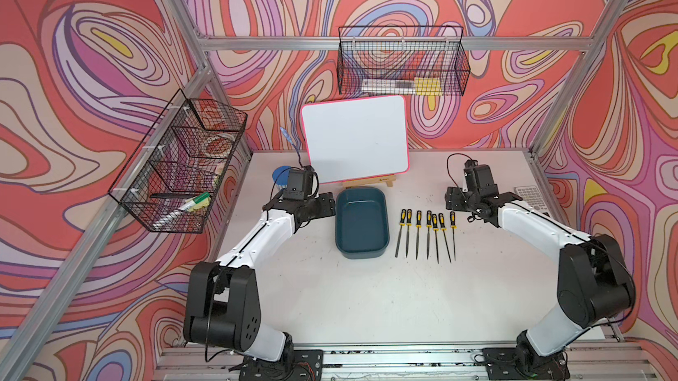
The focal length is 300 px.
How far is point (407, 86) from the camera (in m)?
0.835
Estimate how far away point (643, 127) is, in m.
0.752
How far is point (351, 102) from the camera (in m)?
0.986
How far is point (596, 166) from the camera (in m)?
0.915
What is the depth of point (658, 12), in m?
0.723
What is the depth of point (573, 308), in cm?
48.1
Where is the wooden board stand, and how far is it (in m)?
(389, 180), 1.085 m
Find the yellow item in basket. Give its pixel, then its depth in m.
(420, 83), 0.923 m
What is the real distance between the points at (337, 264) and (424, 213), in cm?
33.6
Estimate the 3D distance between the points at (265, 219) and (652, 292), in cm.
91.9
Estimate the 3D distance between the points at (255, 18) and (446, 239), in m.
0.881
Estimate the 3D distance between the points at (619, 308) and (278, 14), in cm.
103.1
